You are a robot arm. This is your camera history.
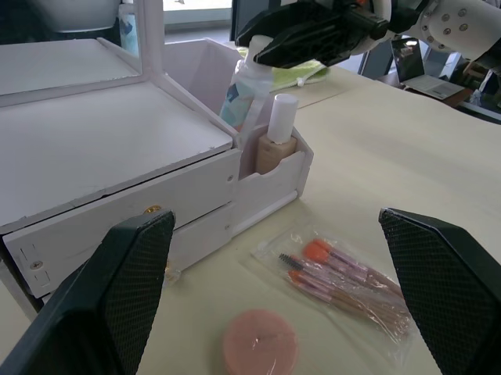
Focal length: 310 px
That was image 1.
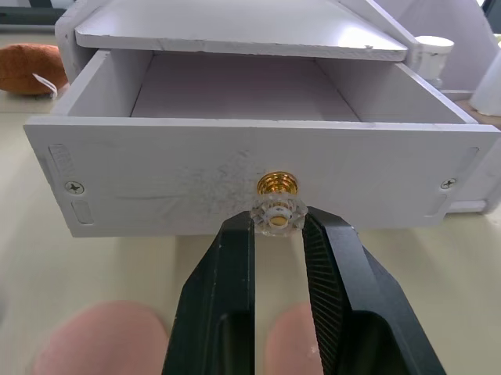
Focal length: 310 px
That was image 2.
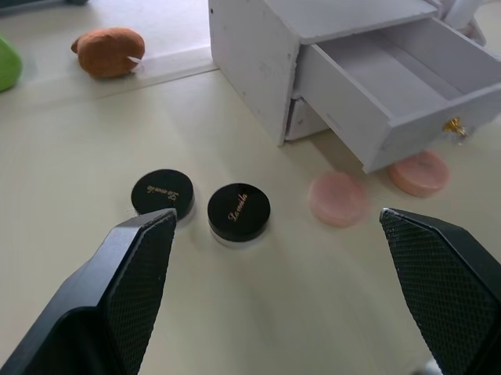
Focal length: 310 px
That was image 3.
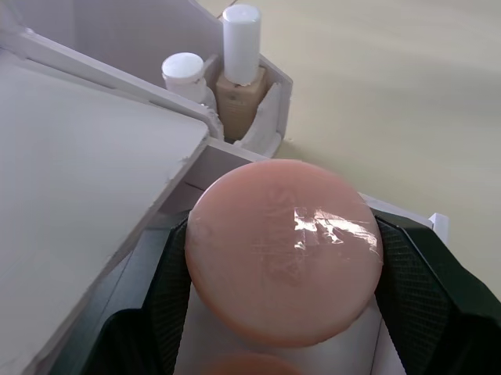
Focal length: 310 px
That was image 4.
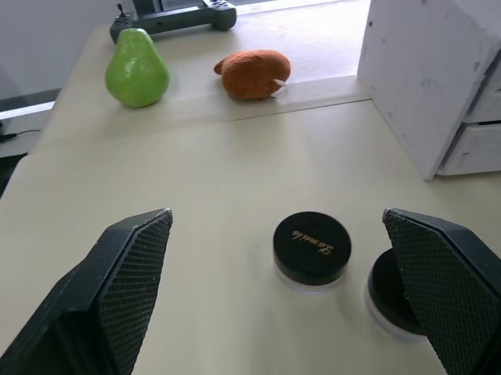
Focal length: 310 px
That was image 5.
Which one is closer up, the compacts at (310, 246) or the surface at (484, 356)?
the surface at (484, 356)
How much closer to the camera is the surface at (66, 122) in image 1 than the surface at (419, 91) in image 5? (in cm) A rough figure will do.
4 cm
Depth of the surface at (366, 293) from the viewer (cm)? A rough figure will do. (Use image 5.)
~20 cm
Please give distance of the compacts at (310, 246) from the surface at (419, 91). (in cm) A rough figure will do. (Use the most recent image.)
~17 cm
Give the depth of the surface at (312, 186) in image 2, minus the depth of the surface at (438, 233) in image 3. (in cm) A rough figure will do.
3 cm
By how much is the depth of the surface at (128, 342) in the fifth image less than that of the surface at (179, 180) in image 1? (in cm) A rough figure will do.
14 cm
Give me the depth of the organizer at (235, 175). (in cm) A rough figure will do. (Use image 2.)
~10 cm
